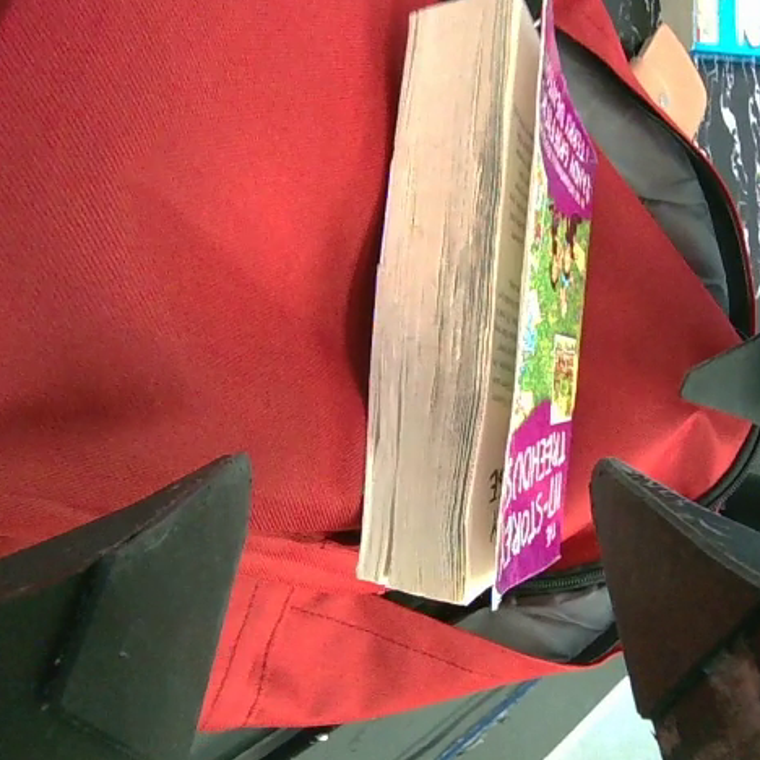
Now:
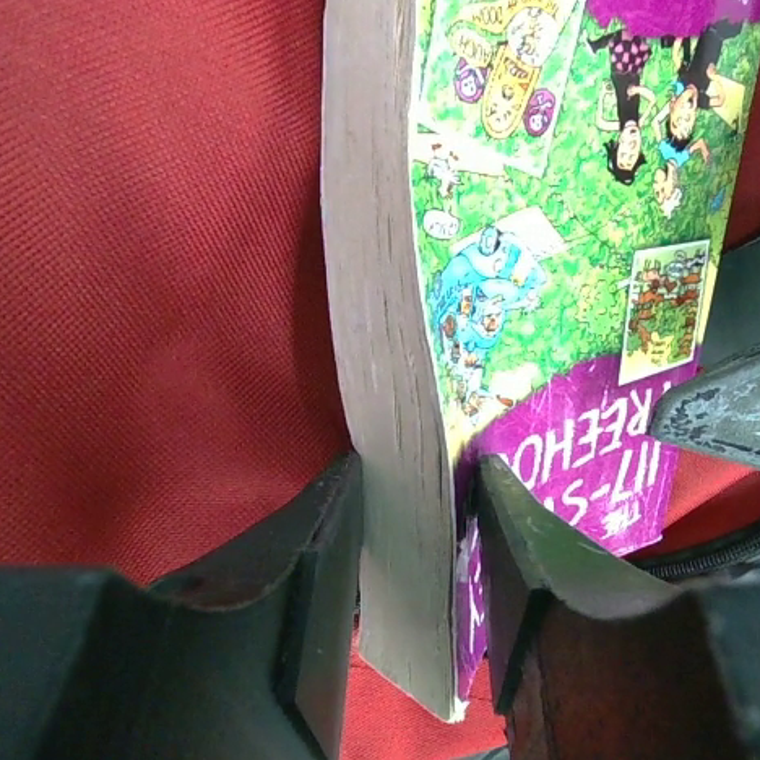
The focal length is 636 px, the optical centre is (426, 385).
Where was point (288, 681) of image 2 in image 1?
on the gripper
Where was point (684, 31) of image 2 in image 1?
[569, 207]
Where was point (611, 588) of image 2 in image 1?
on the gripper
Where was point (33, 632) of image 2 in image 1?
on the gripper
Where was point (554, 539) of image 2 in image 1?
on the gripper
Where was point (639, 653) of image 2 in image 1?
on the gripper
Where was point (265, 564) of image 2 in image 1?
on the gripper
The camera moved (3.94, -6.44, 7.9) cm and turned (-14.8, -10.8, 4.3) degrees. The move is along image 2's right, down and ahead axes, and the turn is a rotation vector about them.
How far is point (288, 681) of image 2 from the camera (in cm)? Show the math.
Same point in image 1: it moves with the camera, so can't triangulate
Estimated depth ≈ 5.9 cm
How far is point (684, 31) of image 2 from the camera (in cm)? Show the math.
Same point in image 1: (569, 207)
Lens distortion: small
Corrected for the turn = (569, 207) rotated by (14.8, 10.8, -4.3) degrees = (706, -27)
Disparity in y = -27 − 31 = -58 px
Pixels from centre = -27 − 385 = -412 px
Depth = (focal length × move down − pixels from centre × move ahead) ÷ disparity = (636 × (-6.44) − (-412) × 7.9) ÷ (-58) = (-4095.84 − (-3254.8)) ÷ (-58) = -841.04 ÷ (-58) = 14.5 cm
